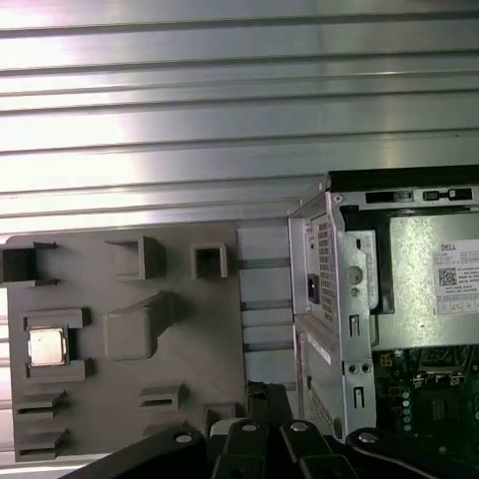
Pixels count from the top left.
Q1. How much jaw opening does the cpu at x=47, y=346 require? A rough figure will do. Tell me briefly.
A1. The real-world width of the cpu at x=47, y=346 is close to 3 centimetres.

